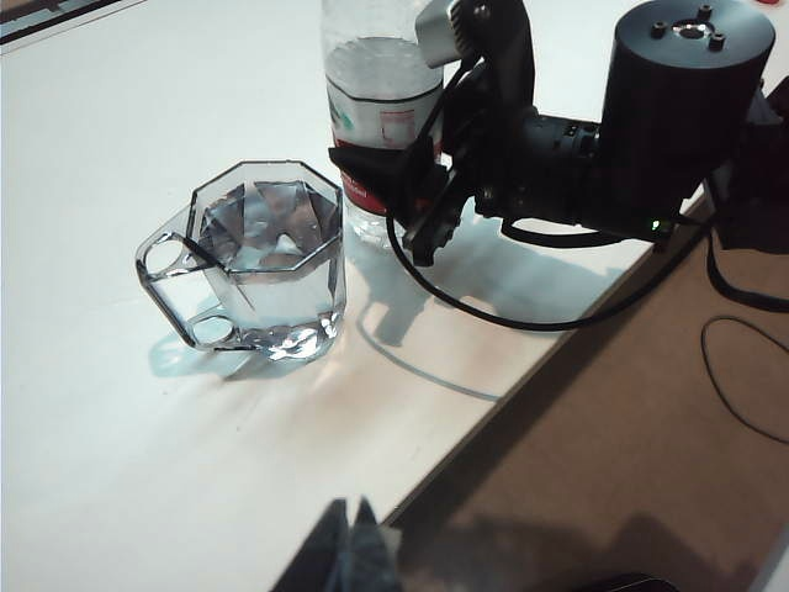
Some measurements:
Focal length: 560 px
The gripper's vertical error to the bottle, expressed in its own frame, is 3.4 cm up.
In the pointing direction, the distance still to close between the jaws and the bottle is 24.5 cm.
